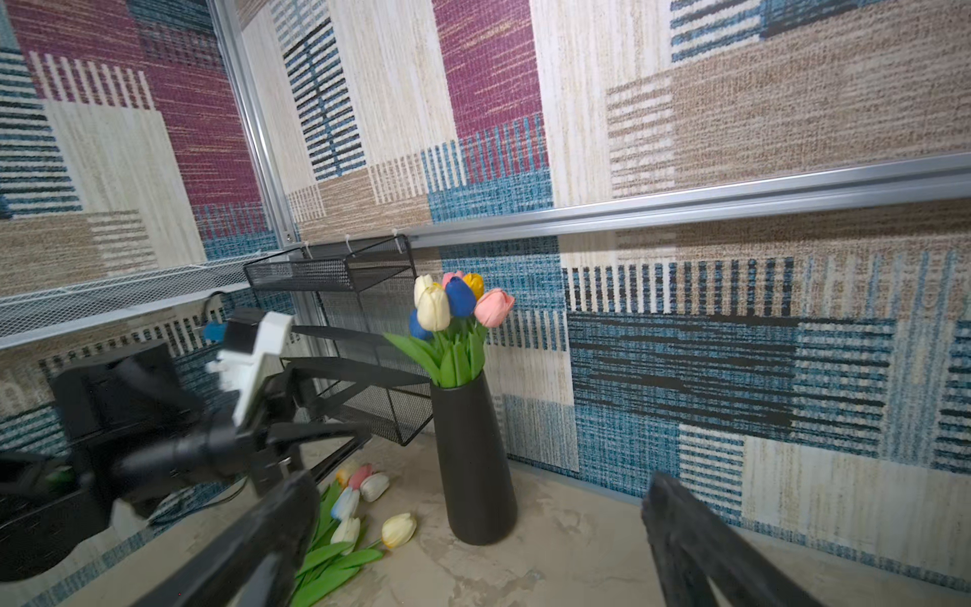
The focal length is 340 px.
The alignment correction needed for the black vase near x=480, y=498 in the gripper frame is 0.004 metres to the right and 0.321 metres down.
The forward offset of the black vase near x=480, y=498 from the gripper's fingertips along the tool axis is 0.221 metres.
